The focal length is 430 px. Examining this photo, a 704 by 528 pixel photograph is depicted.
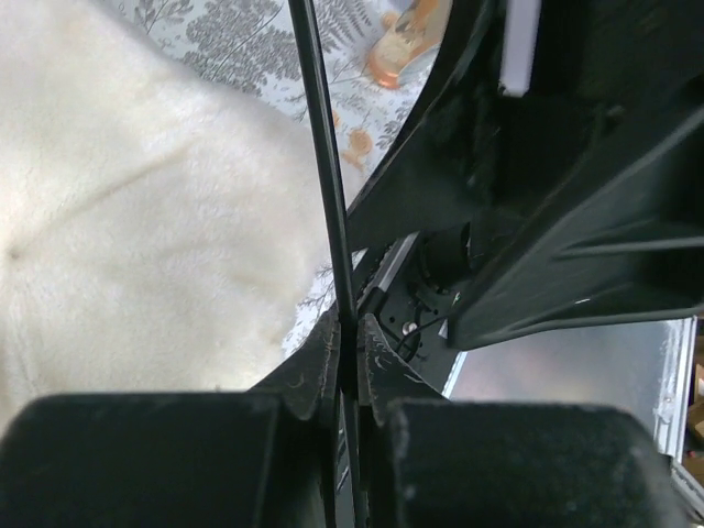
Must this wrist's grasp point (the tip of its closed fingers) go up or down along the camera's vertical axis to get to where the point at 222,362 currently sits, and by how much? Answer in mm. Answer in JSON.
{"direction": "down", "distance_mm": 29}

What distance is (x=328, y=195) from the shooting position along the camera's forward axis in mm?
115

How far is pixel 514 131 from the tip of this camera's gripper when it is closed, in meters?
0.099

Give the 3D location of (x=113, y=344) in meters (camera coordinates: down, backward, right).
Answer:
(0.037, -0.205, -0.116)

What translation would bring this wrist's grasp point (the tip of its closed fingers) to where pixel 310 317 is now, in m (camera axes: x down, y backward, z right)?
(0.024, -0.227, -0.036)

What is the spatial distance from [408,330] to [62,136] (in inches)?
12.32

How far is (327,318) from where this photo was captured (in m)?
0.136

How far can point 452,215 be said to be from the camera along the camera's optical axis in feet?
0.588

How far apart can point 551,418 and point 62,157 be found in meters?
0.265

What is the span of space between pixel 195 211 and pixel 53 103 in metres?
0.088

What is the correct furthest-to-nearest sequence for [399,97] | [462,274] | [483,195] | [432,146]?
[399,97]
[462,274]
[483,195]
[432,146]

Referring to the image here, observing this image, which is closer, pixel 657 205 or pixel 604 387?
pixel 657 205

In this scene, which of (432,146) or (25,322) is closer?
(432,146)

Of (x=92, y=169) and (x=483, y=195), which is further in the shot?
(x=92, y=169)

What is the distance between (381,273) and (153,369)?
0.259 metres

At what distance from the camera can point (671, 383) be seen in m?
0.681

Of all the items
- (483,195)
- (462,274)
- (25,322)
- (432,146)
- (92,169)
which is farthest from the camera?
(462,274)

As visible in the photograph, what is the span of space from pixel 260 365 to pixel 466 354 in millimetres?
287

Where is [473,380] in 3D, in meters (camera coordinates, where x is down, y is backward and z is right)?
(0.121, -0.461, 0.129)

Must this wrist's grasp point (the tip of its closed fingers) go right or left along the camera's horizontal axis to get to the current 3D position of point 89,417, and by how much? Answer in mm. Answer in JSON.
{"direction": "left", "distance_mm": 19}

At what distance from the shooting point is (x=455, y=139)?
0.162m

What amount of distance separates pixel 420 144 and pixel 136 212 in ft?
0.529

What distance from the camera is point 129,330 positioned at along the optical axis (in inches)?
8.22

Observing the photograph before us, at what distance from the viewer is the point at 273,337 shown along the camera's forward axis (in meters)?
0.251

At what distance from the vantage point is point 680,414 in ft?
2.215

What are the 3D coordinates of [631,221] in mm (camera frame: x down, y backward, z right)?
(-12, -110, 72)

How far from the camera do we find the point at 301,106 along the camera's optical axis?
41.7 centimetres
